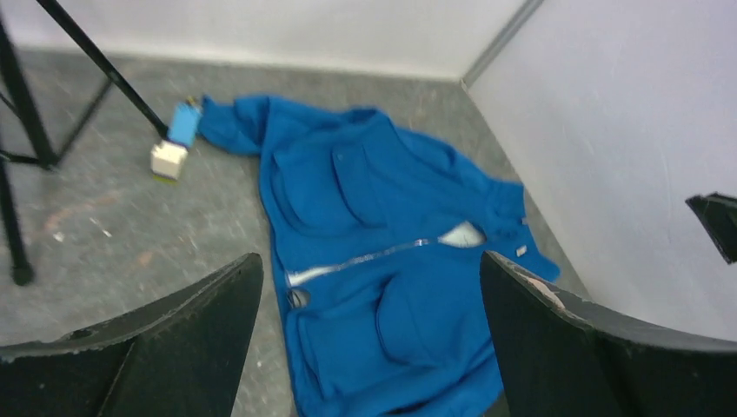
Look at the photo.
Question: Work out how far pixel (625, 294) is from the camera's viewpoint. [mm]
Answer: 820 mm.

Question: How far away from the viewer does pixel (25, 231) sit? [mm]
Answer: 439 mm.

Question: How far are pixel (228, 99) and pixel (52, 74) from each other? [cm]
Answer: 24.4 cm.

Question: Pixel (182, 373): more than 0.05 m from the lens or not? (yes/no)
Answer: Yes.

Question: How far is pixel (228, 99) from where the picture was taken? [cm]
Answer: 66.7 cm.

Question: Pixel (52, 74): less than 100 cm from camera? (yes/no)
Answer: Yes.

